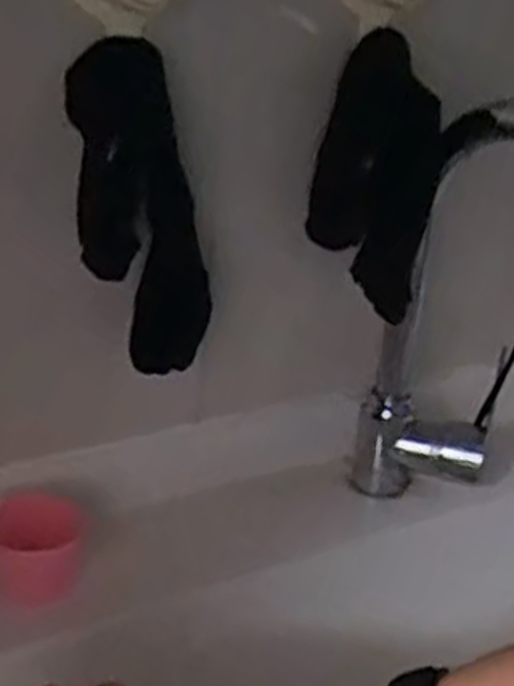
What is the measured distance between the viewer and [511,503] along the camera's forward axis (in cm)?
78.3

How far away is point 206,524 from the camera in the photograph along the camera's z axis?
0.719 meters

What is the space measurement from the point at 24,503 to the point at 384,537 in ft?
0.903

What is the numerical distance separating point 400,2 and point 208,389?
1.019 ft

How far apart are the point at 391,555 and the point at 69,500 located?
0.249m

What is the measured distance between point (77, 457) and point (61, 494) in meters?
0.027

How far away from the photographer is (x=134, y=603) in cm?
63.3

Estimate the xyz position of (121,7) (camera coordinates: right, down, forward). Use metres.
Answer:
(-0.066, -0.162, 0.543)

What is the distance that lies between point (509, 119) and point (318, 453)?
0.309 meters

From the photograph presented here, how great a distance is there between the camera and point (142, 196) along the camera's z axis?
0.586m

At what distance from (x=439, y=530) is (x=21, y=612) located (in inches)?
12.96

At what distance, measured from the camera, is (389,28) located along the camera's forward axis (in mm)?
653

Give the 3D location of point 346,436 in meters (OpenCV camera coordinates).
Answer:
(0.070, 0.074, 0.813)

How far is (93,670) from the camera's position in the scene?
1.925 feet

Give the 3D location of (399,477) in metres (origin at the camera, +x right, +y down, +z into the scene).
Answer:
(0.107, 0.102, 0.781)

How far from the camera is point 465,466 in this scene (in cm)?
76.5

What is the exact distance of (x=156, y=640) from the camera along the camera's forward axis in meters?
0.622

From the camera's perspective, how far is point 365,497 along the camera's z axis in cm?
78.5
